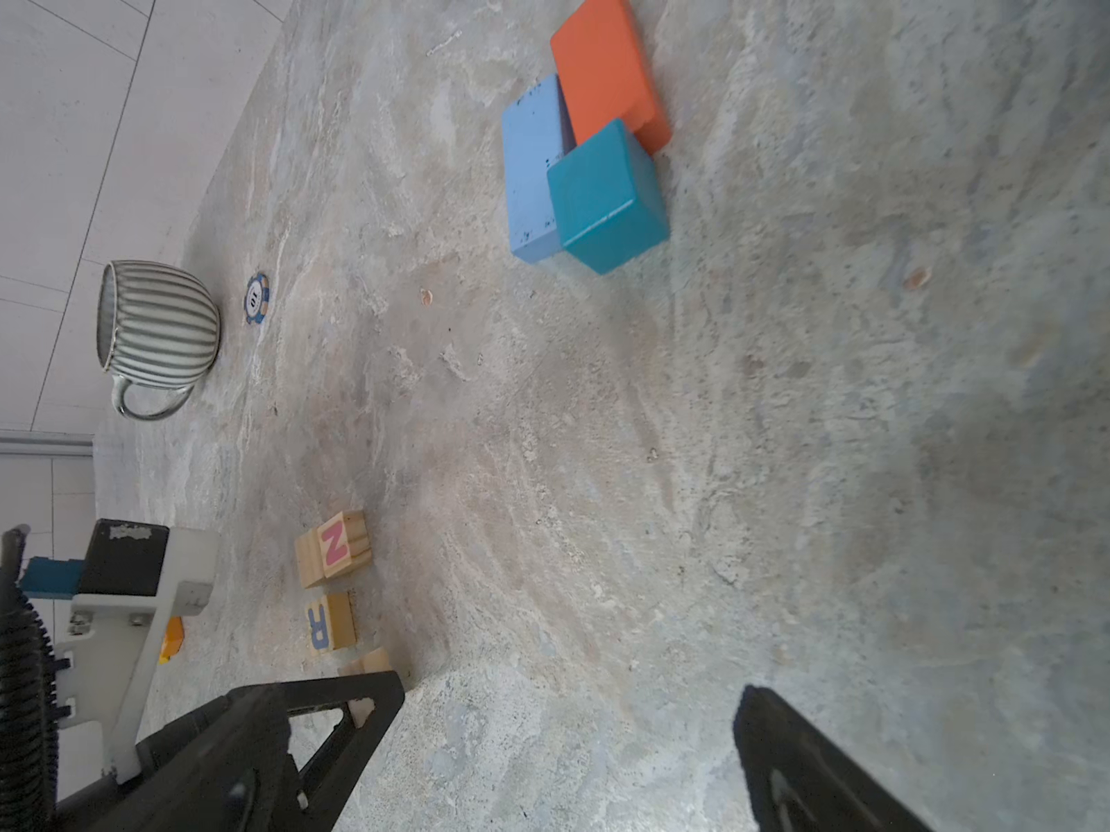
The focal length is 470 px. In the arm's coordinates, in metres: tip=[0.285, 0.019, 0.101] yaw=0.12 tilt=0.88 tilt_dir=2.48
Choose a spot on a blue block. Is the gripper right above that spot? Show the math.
Blue block: at (608, 200)
Spot straight below the gripper: (669, 625)
Error right in the image ~ -0.002 m
Error up in the image ~ 0.132 m
Image right, in the arm's axes = (cos(yaw), sin(yaw)) = (cos(0.12), sin(0.12)) = (0.993, 0.120)
Image up, in the arm's axes = (-sin(yaw), cos(yaw)) = (-0.120, 0.993)
Move = error right * image right + error up * image up = -0.002 * (0.993, 0.120) + 0.132 * (-0.120, 0.993) = (-0.018, 0.131) m
Goal = tip + move = (0.285, 0.019) + (-0.018, 0.131) = (0.267, 0.150) m
Length of the move = sqrt((-0.018)**2 + 0.131**2) = 0.132 m
Lined up (within 0.02 m)? 0.132 >= 0.02, so no
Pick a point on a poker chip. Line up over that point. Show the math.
Poker chip: at (256, 296)
Spot straight below the gripper: (669, 625)
Error right in the image ~ -0.330 m
Error up in the image ~ 0.198 m
Image right, in the arm's axes = (cos(yaw), sin(yaw)) = (cos(0.12), sin(0.12)) = (0.993, 0.120)
Image up, in the arm's axes = (-sin(yaw), cos(yaw)) = (-0.120, 0.993)
Move = error right * image right + error up * image up = -0.330 * (0.993, 0.120) + 0.198 * (-0.120, 0.993) = (-0.351, 0.157) m
Goal = tip + move = (0.285, 0.019) + (-0.351, 0.157) = (-0.066, 0.176) m
Length of the move = sqrt((-0.351)**2 + 0.157**2) = 0.385 m
Lined up before the move (within 0.02 m)? 0.385 >= 0.02, so no
